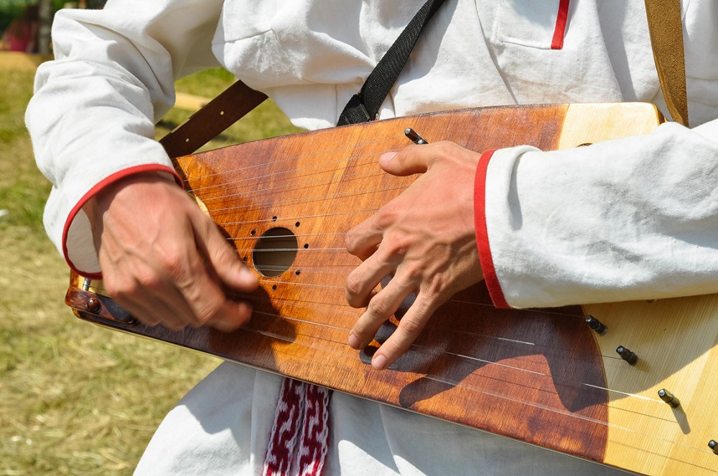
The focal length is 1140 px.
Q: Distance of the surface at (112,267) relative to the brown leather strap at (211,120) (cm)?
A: 27.1 cm.
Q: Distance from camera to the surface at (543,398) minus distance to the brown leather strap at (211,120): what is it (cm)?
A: -34.8 cm.
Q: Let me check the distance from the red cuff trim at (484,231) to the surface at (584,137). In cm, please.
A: 11.2 cm.
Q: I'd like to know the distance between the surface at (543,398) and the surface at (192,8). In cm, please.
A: 47.4 cm.
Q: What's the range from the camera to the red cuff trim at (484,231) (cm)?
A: 73.6 cm.
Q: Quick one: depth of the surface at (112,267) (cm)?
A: 87.7 cm.
